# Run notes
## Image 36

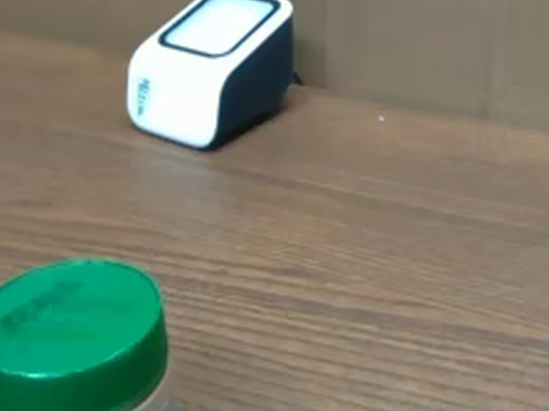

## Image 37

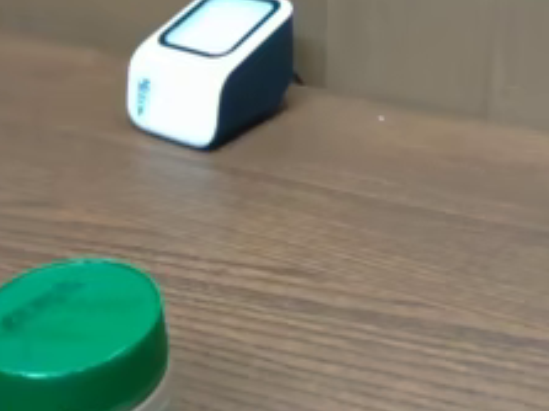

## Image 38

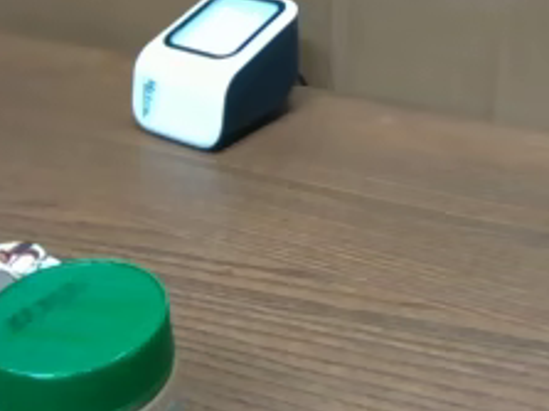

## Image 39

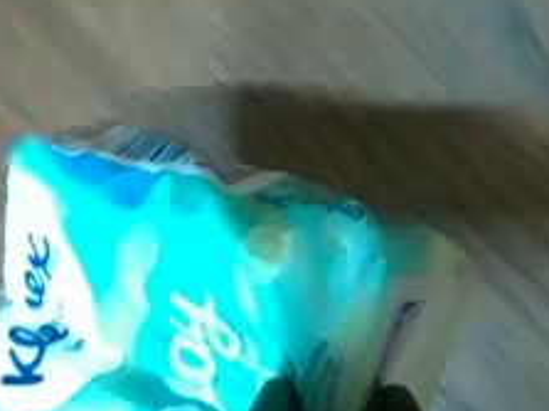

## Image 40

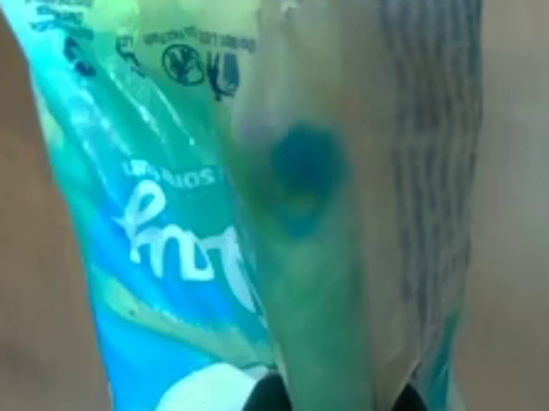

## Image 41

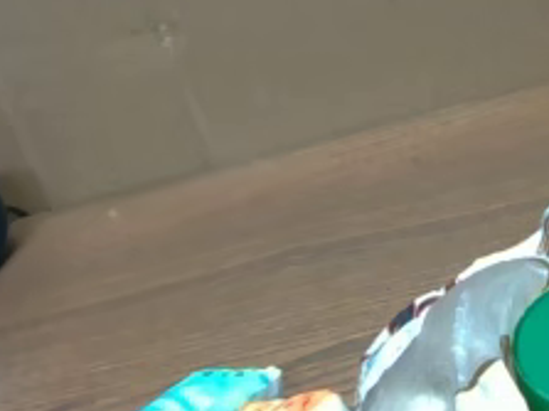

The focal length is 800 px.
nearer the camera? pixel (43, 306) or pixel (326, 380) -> Pixel (326, 380).
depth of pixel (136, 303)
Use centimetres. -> 51.6 centimetres.
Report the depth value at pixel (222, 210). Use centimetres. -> 58.8 centimetres.
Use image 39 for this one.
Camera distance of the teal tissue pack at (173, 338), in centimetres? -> 11.0 centimetres.
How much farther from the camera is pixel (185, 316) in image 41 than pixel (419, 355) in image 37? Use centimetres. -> 9.5 centimetres.
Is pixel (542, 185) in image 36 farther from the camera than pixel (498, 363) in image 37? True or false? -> True.
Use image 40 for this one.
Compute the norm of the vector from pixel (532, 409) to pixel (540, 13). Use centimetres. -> 14.4 centimetres.
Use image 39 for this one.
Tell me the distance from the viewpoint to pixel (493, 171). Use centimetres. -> 14.4 centimetres.
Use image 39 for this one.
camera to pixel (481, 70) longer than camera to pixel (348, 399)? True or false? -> True.
